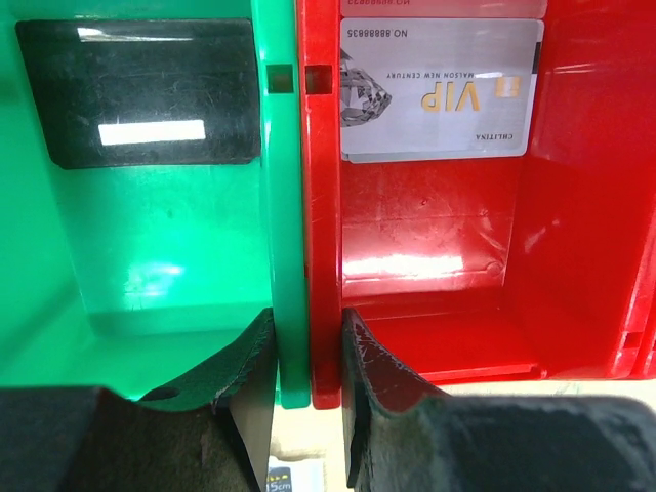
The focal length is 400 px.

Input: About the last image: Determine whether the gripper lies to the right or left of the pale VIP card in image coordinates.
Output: left
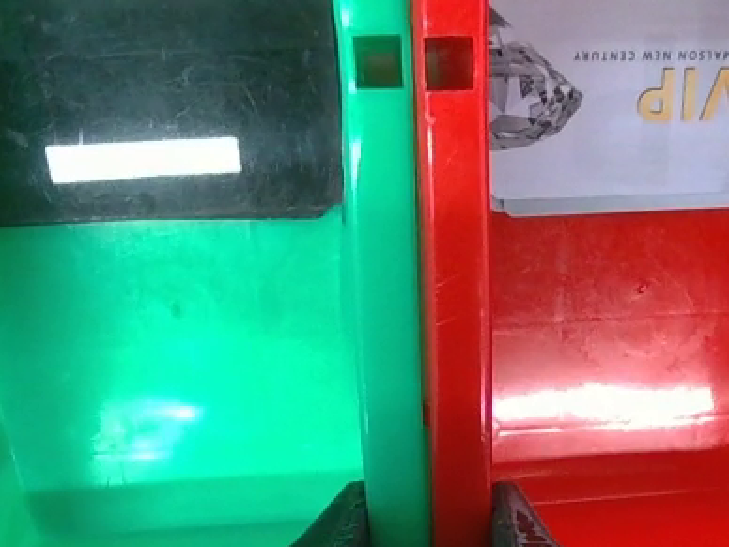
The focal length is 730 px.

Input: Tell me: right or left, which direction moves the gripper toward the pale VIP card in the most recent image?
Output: right
